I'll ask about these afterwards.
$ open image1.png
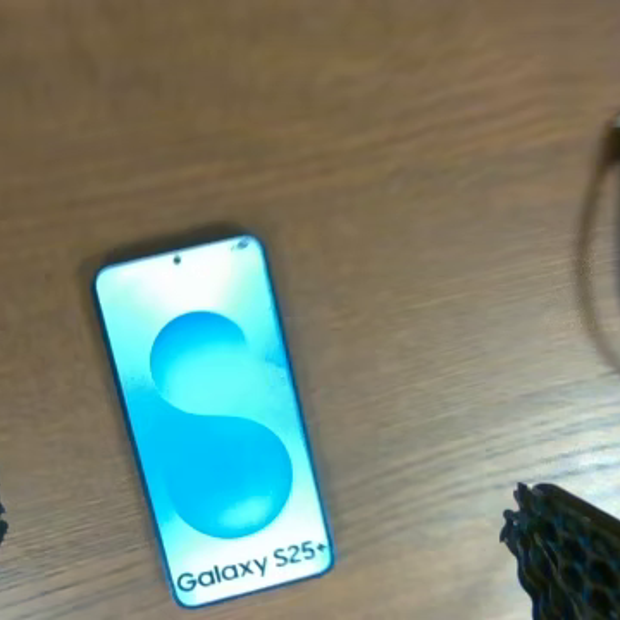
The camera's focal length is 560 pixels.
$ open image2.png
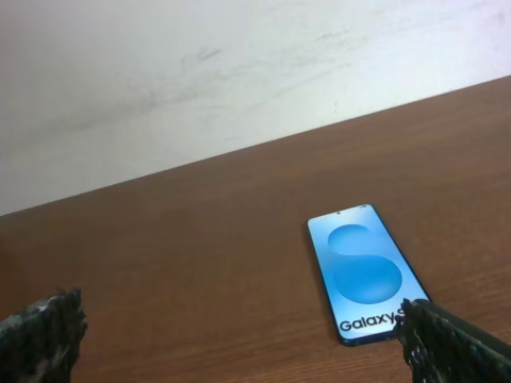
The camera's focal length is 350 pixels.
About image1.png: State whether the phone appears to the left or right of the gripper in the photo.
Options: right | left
left

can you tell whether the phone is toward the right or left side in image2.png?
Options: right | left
right

